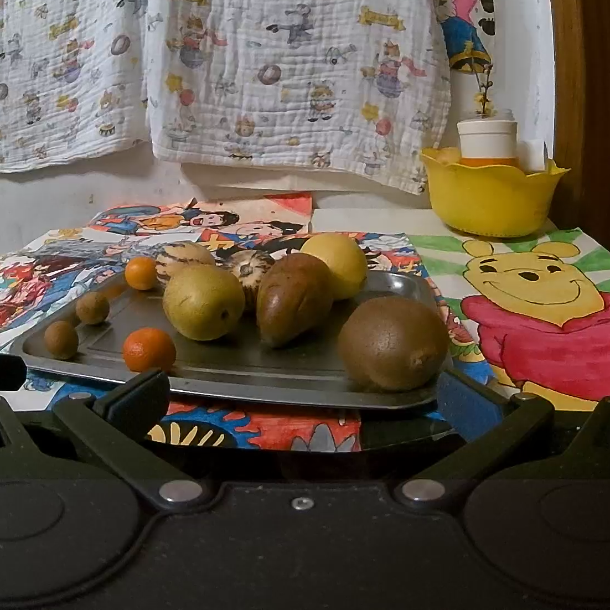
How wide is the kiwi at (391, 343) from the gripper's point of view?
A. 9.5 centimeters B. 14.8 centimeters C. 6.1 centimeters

C.

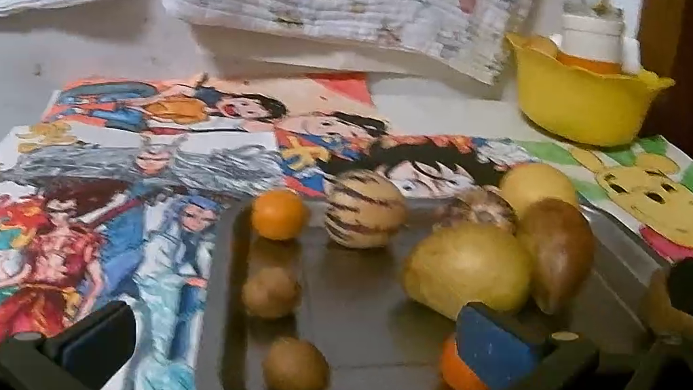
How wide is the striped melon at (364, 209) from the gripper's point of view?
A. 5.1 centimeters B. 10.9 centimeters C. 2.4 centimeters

A.

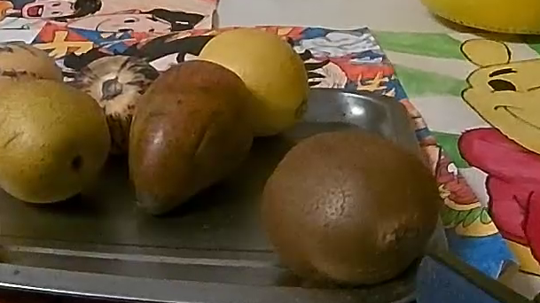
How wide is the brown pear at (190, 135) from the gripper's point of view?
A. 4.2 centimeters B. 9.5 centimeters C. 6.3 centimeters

C.

